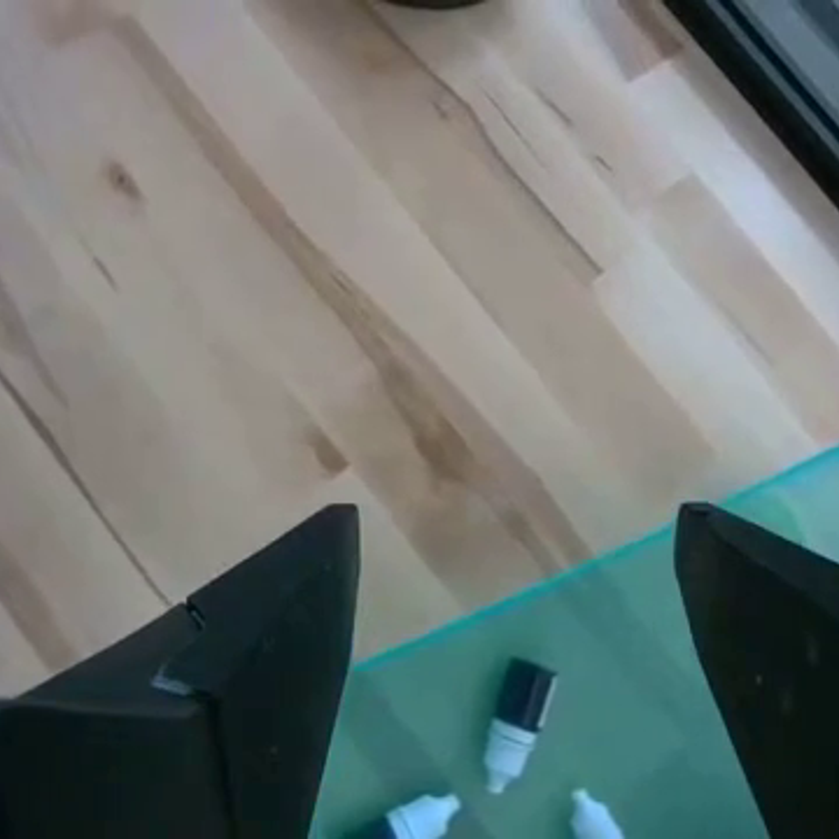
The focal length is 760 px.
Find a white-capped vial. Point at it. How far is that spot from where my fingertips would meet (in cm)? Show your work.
Where the fingertips would meet: pixel (536, 544), depth ≈ 10.9 cm
White-capped vial: pixel (525, 695), depth ≈ 28.9 cm
Forward = object depth − fingertip depth = 28.9 − 10.9 = 18.0 cm
Right of the fingertips ≈ 1.4 cm
Down from the fingertips ≈ 8.9 cm
Distance = √(forward² + right² + down²) = √(18.0² + 1.4² + 8.9²) = 20.1 cm
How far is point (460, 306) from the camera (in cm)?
33.5
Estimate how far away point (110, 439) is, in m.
0.29
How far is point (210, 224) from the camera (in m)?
0.32
